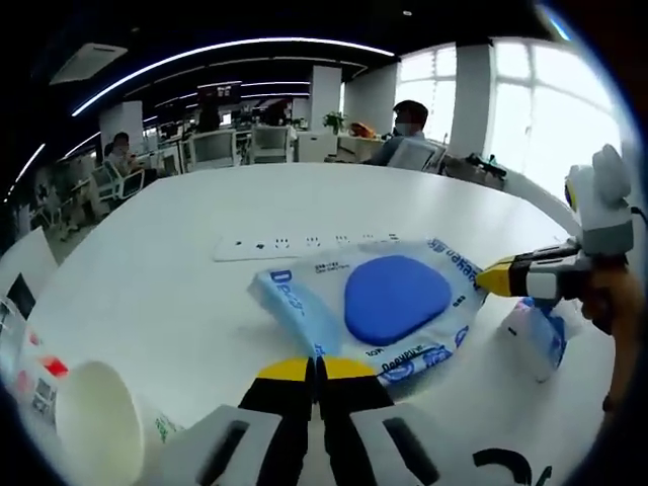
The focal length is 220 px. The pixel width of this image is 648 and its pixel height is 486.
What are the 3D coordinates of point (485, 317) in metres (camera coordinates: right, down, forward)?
(0.170, 0.064, 0.167)

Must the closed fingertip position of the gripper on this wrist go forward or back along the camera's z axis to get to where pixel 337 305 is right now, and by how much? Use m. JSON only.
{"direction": "forward", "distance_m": 0.024}

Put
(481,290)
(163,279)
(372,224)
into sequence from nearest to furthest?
(481,290), (163,279), (372,224)

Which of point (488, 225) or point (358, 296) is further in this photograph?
point (488, 225)

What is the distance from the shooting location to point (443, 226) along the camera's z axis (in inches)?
13.78

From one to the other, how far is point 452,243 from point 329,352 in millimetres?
280

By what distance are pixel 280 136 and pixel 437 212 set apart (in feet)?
8.11

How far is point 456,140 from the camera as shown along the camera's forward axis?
7.578ft

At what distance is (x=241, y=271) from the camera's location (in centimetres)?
22.0

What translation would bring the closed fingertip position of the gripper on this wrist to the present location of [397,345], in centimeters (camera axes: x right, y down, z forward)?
(5.2, 0.8, 0.1)

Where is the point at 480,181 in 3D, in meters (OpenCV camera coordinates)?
(1.601, -0.746, 1.627)

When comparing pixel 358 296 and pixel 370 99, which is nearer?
pixel 358 296

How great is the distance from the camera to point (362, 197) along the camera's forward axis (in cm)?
44.6

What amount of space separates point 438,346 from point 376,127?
547.4cm

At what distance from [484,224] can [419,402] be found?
1.499ft

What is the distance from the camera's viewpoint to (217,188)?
499 mm

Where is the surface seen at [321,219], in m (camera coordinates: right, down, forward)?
(0.000, -0.058, 0.340)

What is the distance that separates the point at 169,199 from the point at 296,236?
0.42 m

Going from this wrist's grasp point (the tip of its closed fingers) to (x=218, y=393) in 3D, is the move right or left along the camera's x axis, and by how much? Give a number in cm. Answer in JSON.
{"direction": "left", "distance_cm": 6.6}

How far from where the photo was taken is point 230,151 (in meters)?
1.99

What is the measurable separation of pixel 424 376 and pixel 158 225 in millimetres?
454

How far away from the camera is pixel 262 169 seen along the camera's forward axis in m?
0.70

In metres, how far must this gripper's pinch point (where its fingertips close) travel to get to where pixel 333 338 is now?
0.01

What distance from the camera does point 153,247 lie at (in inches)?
9.99

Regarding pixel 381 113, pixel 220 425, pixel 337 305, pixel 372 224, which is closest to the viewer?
pixel 220 425

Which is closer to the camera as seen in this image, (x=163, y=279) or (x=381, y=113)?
(x=163, y=279)

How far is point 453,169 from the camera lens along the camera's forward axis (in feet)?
6.92
